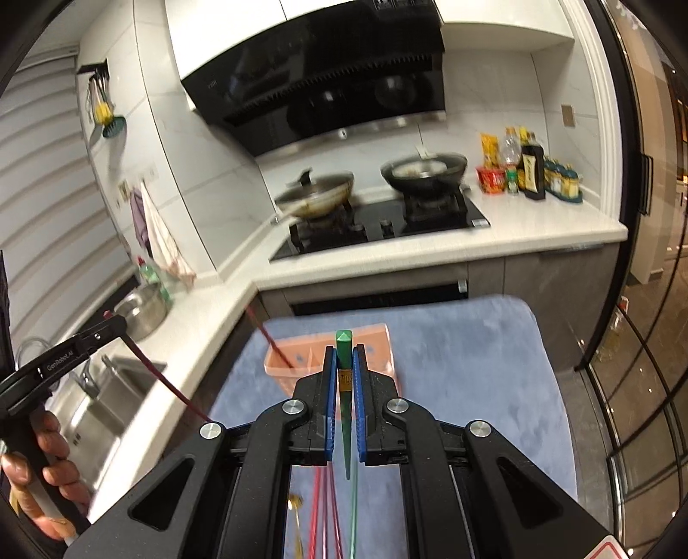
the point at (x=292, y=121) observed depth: 92.6 centimetres
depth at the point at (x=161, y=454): 38.9 centimetres
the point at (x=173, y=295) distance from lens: 96.5 centimetres
